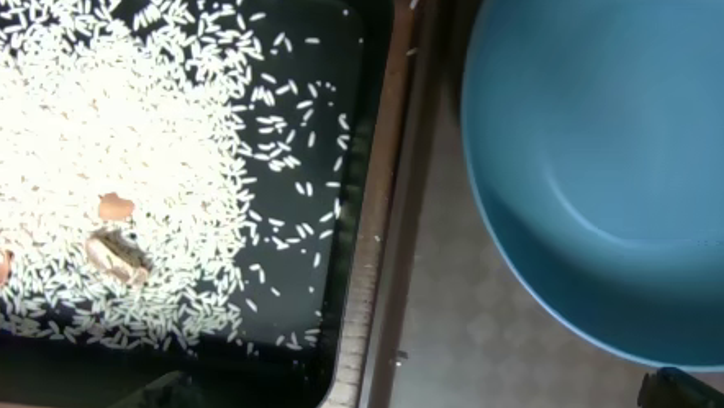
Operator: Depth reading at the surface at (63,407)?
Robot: 21.7 cm
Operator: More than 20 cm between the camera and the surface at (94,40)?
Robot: Yes
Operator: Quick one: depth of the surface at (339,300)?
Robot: 23.6 cm
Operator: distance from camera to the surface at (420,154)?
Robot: 24.0 cm
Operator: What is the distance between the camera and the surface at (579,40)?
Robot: 23.5 cm
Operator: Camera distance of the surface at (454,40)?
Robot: 23.8 cm
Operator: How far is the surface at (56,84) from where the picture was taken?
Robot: 23.8 cm
